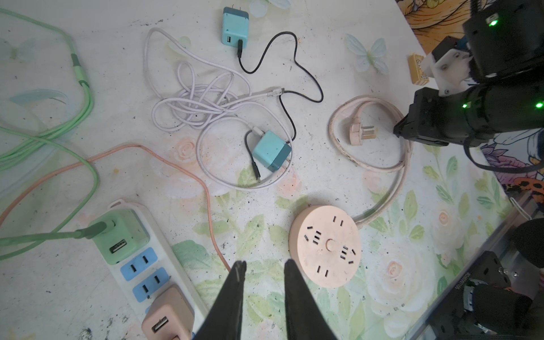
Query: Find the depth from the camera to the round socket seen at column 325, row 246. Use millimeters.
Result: 261 mm
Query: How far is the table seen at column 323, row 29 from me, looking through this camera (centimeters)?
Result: 38.2 cm
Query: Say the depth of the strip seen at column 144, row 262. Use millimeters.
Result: 205 mm
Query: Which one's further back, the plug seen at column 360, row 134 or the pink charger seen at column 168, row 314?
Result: the plug
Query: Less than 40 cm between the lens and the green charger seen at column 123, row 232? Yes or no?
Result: yes
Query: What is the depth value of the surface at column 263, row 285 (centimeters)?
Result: 25.8 cm
